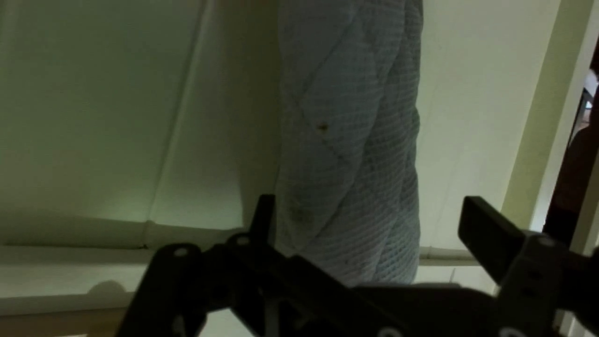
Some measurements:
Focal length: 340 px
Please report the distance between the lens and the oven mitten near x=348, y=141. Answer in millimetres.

173 mm

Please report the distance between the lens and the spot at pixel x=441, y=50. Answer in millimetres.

348 mm

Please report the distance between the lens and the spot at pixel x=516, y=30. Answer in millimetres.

444 mm

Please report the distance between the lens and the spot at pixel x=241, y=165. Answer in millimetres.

229 mm

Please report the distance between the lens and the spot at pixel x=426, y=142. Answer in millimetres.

367 mm

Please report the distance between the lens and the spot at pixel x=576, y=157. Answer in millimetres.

1576 mm

